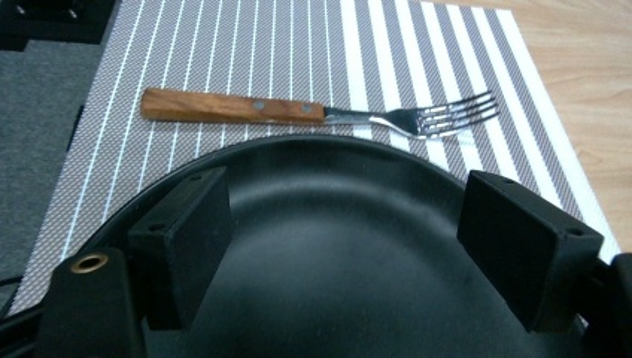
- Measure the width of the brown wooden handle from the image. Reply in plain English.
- I'd put it at 14 millimeters.
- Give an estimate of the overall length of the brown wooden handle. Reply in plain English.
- About 97 millimeters, I think.
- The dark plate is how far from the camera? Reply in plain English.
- About 150 millimeters.
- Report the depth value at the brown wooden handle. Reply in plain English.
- Depth: 171 millimeters.
